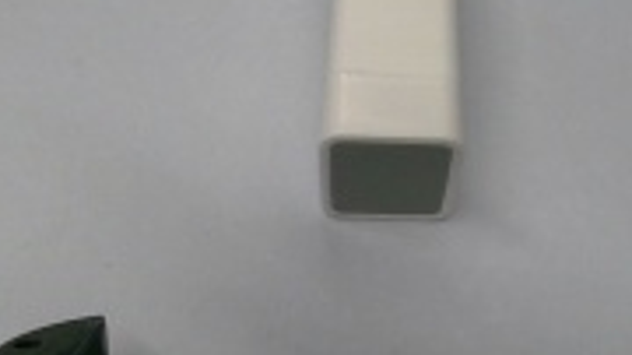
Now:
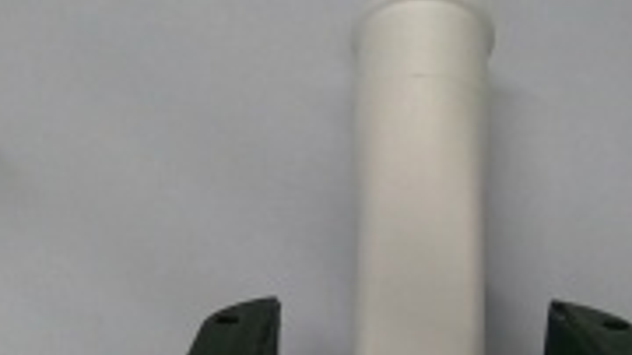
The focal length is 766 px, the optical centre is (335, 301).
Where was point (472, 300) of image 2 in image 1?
out of view
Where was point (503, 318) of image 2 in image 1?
[480, 58]
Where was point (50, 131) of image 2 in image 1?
out of view
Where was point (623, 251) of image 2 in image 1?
[594, 7]
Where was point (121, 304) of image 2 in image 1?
[101, 50]
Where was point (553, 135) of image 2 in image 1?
out of view
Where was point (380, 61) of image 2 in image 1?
out of view
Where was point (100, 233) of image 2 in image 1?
out of view
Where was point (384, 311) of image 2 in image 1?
out of view
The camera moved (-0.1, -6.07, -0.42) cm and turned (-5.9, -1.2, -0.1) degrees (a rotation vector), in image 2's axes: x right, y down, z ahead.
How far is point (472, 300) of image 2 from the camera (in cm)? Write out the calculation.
In image 1: out of view, so can't triangulate
Estimated depth: about 11.5 cm
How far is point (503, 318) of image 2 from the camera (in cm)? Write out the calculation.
In image 1: (480, 58)
Lens distortion: small
With the camera's turn undone = (480, 58) rotated by (5.9, 1.2, 0.1) degrees = (503, -33)
Shift in y = -33 - 318 = -351 px
Pixels from centre = -33 - 301 = -334 px
Depth = (focal length * move down - pixels from centre * move ahead) / shift = (766 * (-6.07) - (-334) * (-0.42)) / (-351) = (-4649.62 - 140.28) / (-351) = -4789.9 / (-351) = 13.6 cm
